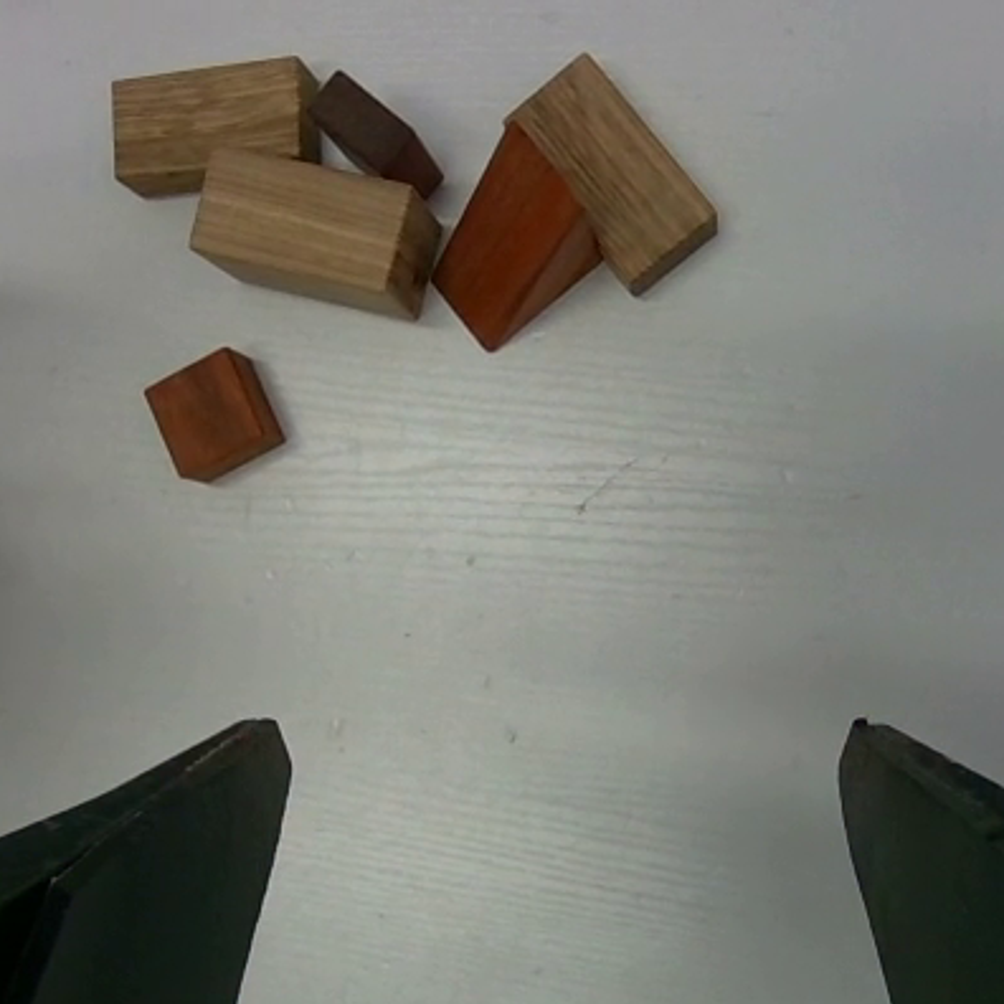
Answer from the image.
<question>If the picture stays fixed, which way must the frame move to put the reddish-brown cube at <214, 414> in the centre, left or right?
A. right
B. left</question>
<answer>B. left</answer>
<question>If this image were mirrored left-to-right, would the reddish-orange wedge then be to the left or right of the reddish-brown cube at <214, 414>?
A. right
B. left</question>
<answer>B. left</answer>
